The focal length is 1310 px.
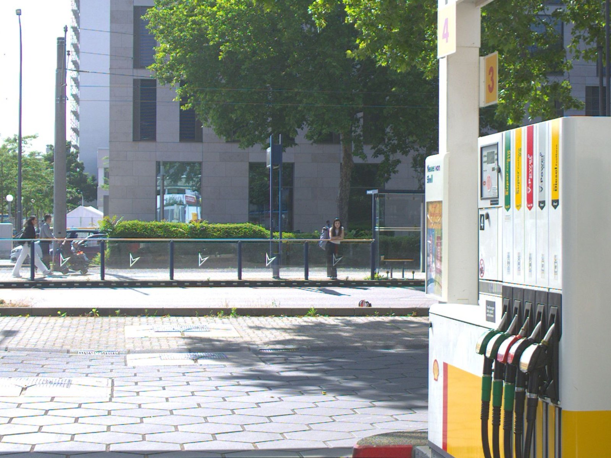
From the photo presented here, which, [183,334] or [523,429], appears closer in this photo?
[523,429]

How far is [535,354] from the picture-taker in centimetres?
550

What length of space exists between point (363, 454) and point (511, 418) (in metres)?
2.77

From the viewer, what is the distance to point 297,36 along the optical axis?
5298 cm

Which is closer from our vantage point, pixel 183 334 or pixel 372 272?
pixel 183 334

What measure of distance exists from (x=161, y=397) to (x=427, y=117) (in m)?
46.0

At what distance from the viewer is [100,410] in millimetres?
10829

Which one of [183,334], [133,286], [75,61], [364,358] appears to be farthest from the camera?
[75,61]

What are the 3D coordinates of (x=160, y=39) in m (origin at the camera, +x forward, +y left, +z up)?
(70.53, 7.84, 10.19)

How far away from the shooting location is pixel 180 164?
2791 inches

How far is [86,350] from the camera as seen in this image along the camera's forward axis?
1624 cm

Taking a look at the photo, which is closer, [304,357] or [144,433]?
[144,433]

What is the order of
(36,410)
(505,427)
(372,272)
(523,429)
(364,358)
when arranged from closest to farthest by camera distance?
1. (523,429)
2. (505,427)
3. (36,410)
4. (364,358)
5. (372,272)

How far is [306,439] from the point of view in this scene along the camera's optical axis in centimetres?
941

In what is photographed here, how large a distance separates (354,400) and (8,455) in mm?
3893

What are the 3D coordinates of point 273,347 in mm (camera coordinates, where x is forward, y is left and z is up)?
(16701, 400, -1504)

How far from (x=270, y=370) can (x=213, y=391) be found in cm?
212

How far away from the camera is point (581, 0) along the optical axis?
29.7 meters

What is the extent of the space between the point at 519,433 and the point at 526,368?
0.65 meters

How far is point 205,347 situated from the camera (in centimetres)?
1667

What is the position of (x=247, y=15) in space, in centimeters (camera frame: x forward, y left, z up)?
(5328, 237, 865)

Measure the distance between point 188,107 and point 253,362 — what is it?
56452 mm

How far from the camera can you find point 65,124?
40298 millimetres
